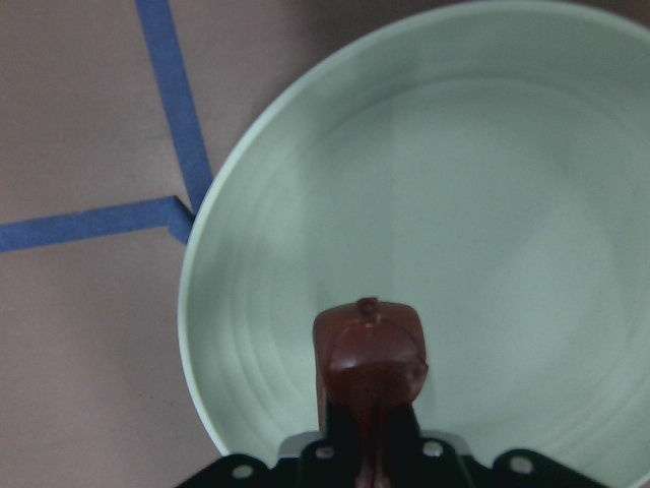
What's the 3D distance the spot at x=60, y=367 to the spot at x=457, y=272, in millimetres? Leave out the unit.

157

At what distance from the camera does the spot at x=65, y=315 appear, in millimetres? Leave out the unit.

176

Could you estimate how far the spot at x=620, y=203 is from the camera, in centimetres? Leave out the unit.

16.7

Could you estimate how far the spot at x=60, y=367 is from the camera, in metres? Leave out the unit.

0.183

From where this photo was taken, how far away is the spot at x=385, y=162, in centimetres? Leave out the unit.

15.8

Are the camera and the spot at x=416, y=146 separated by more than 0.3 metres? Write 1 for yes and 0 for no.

0

